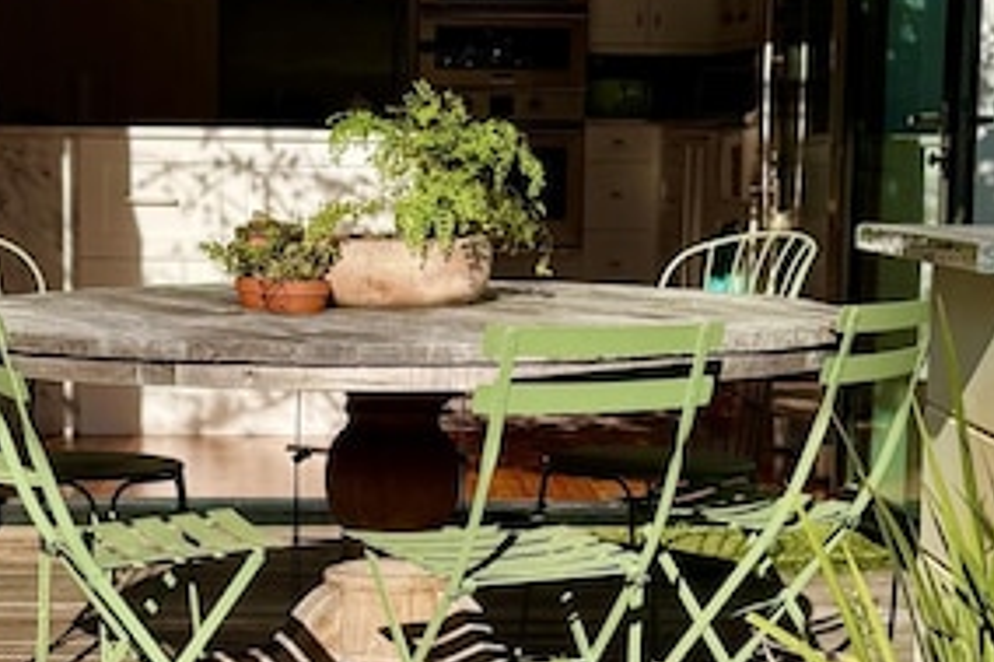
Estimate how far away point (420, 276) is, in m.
3.787
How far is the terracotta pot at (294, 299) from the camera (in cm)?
372.3
